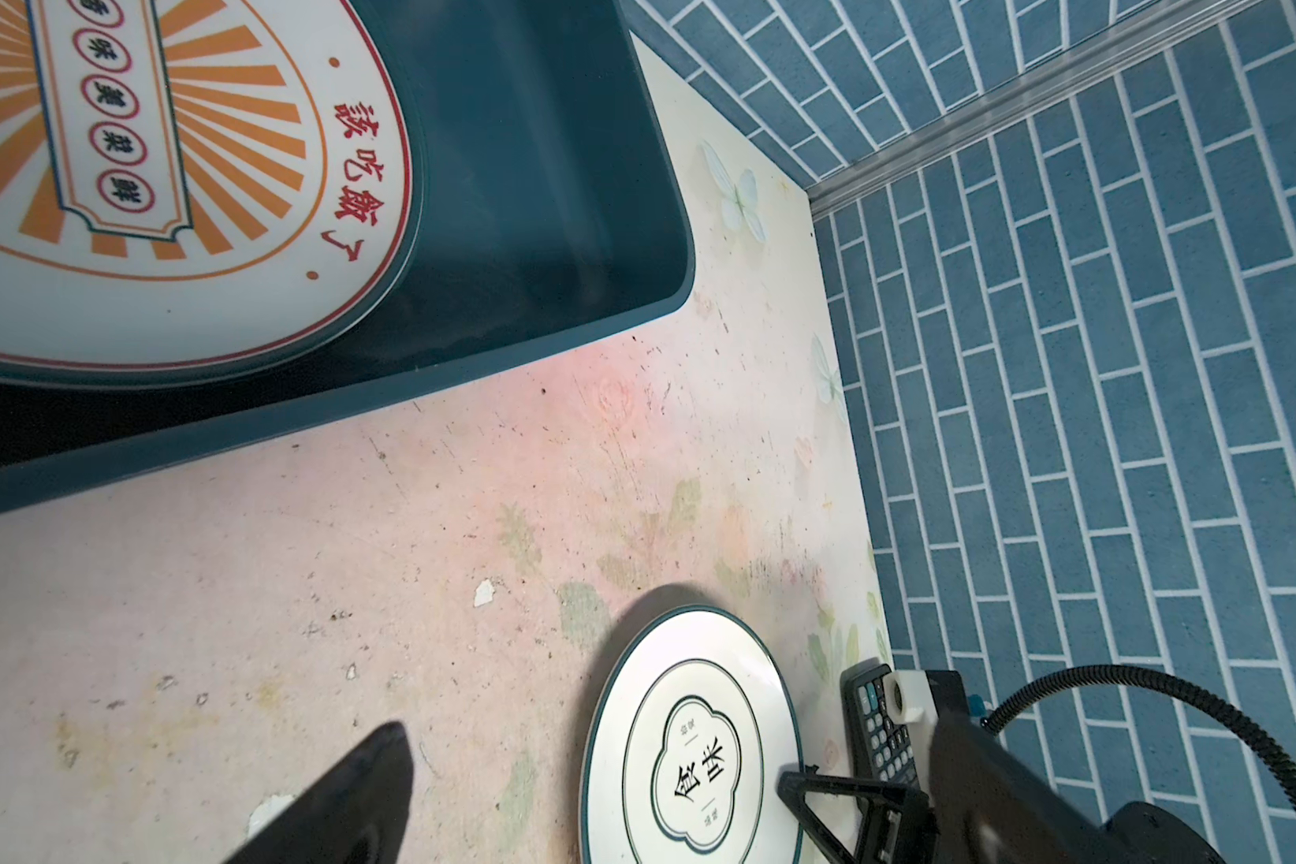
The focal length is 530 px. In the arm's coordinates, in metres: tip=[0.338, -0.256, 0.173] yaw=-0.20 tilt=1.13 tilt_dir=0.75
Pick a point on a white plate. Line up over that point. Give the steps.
White plate: at (691, 750)
Where the gripper would land: (306, 698)
Offset right in the picture ~ 0.221 m
Offset up in the picture ~ -0.041 m
Picture right, in the arm's axes = (cos(yaw), sin(yaw)) = (cos(-0.20), sin(-0.20)) = (0.980, -0.199)
Picture up, in the arm's axes = (-sin(yaw), cos(yaw)) = (0.199, 0.980)
Move = offset right * picture right + offset up * picture up = 0.221 * (0.980, -0.199) + (-0.041) * (0.199, 0.980) = (0.208, -0.084) m
New position = tip + move = (0.338, -0.256) + (0.208, -0.084) = (0.546, -0.340) m
Length of the move = sqrt(0.208**2 + (-0.084)**2) = 0.224 m
Lined up before moving (within 0.02 m)? 0.224 >= 0.02, so no
